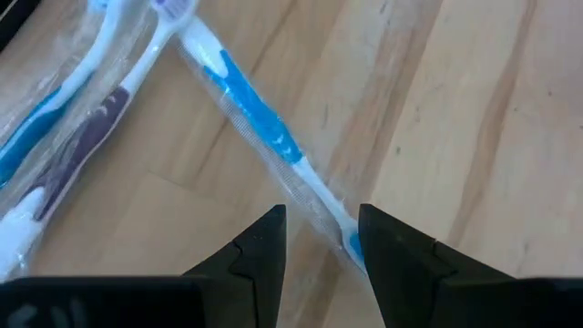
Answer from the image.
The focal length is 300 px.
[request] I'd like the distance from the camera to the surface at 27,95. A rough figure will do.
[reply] 129 millimetres.
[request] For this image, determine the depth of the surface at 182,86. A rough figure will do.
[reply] 133 millimetres.
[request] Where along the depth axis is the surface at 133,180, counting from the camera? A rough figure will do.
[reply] 123 millimetres.
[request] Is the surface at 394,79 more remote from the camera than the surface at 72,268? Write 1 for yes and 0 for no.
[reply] 1
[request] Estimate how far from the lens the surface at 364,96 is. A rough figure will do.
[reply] 137 millimetres.
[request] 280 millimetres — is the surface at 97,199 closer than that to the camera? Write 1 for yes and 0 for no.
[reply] 1
